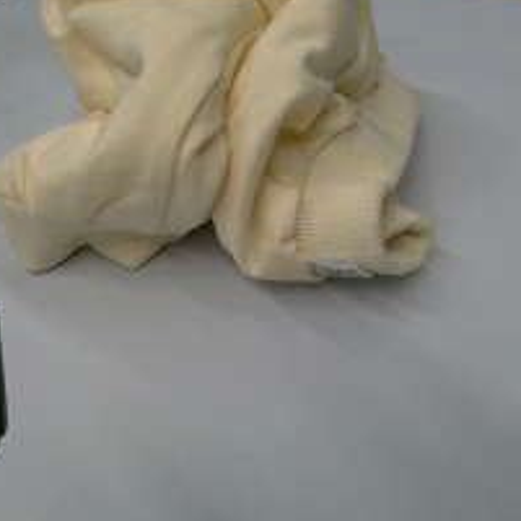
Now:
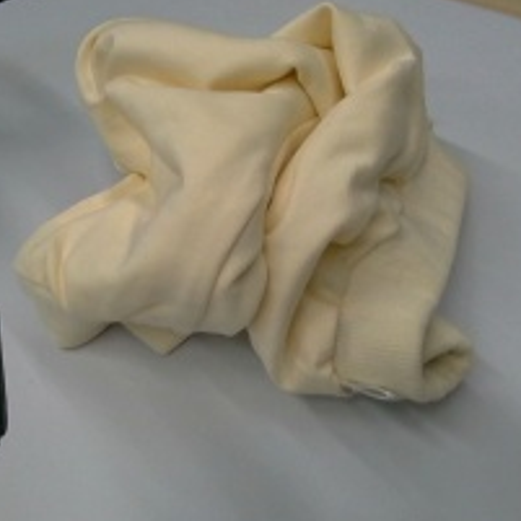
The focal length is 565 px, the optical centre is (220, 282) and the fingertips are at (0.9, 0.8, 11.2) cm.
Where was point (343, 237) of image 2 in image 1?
[300, 119]
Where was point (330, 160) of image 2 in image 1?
[283, 45]
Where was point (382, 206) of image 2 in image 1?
[336, 97]
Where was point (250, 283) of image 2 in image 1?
[211, 157]
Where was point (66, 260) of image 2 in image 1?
[33, 166]
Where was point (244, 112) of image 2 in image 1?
[201, 6]
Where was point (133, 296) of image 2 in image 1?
[99, 184]
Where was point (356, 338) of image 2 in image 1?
[318, 214]
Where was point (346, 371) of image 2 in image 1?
[310, 249]
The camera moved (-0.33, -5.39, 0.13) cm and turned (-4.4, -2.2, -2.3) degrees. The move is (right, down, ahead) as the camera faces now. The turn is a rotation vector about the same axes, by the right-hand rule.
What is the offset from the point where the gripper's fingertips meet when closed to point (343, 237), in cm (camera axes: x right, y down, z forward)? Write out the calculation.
In image 1: (300, 119)
Lens distortion: small
Without the rotation = (300, 119) rotated by (4.4, 2.2, 2.3) degrees = (332, 74)
Parallax in y = 74 - 237 = -163 px
Pixels from centre = 74 - 282 = -208 px
Depth = (focal length * move down - pixels from centre * move ahead) / parallax = (565 * (-5.39) - (-208) * 0.13) / (-163) = (-3045.35 - (-27.04)) / (-163) = -3018.31 / (-163) = 18.5 cm
Right of the camera = (x - centre x) * depth / focal length = (343 - 220) * 18.5 / 565 = 4.0 cm
Down from the camera = (y - centre y) * depth / focal length = (237 - 282) * 18.5 / 565 = -1.5 cm
From the fingertips = (right, down, depth) - fingertips = (4.0, -1.5, 18.5) - (0.9, 0.8, 11.2) = (3.1, -2.3, 7.3) cm
Would closing now pinch that exact spot? no
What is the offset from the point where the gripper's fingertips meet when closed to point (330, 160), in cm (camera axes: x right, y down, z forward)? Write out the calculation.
In image 1: (283, 45)
Lens distortion: small
Without the rotation = (283, 45) rotated by (4.4, 2.2, 2.3) degrees = (319, -6)
Parallax in y = -6 - 160 = -166 px
Pixels from centre = -6 - 282 = -288 px
Depth = (focal length * move down - pixels from centre * move ahead) / parallax = (565 * (-5.39) - (-288) * 0.13) / (-166) = (-3045.35 - (-37.44)) / (-166) = -3007.91 / (-166) = 18.1 cm
Right of the camera = (x - centre x) * depth / focal length = (330 - 220) * 18.1 / 565 = 3.5 cm
Down from the camera = (y - centre y) * depth / focal length = (160 - 282) * 18.1 / 565 = -3.9 cm
From the fingertips = (right, down, depth) - fingertips = (3.5, -3.9, 18.1) - (0.9, 0.8, 11.2) = (2.6, -4.7, 6.9) cm
Would closing now pinch that exact spot? no
